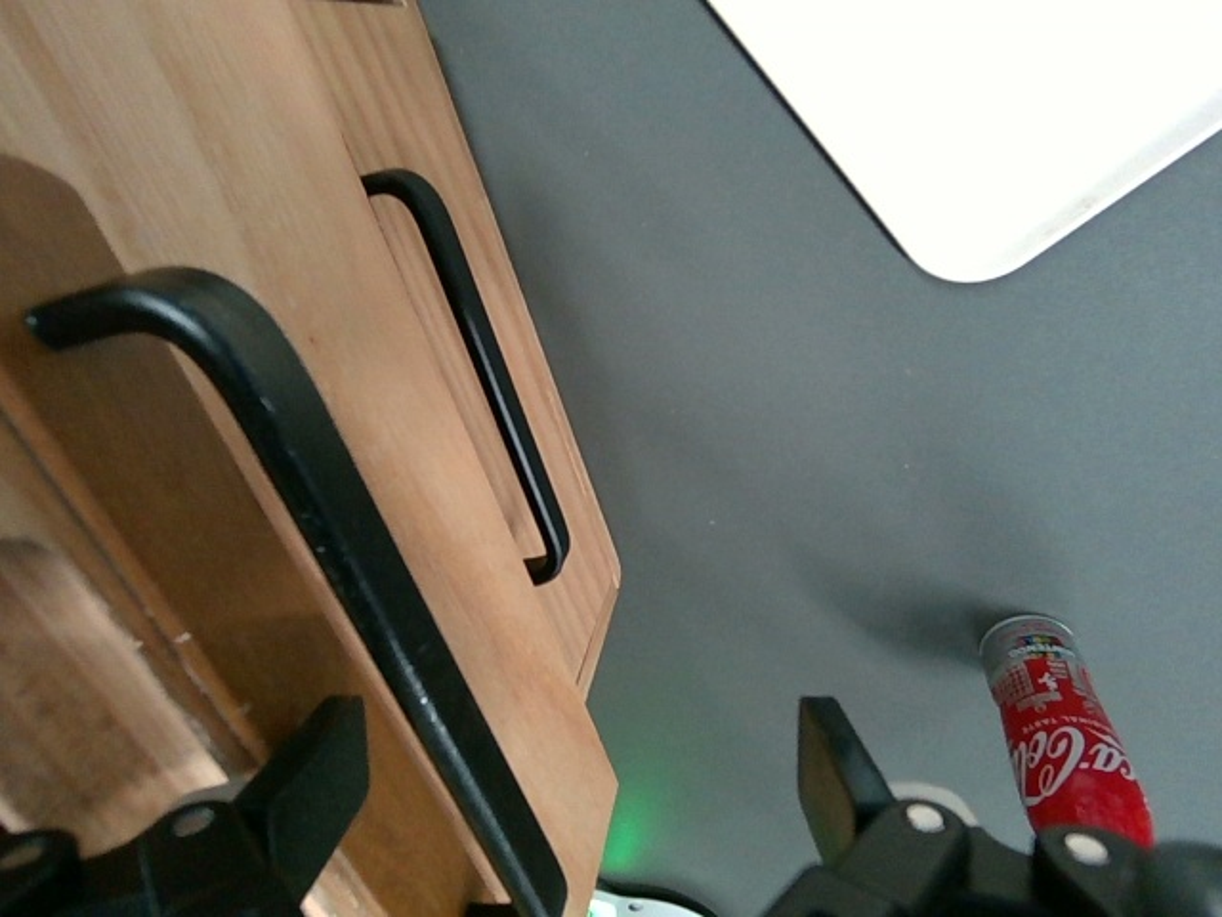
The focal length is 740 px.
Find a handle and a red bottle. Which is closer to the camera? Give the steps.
Handle: at (405, 186), depth ≈ 25.8 cm
Red bottle: at (1075, 778), depth ≈ 34.3 cm
Depths: 25.8 < 34.3
Closer to the camera: handle
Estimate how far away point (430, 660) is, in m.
0.140
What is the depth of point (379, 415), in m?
0.197
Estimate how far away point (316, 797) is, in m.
0.119
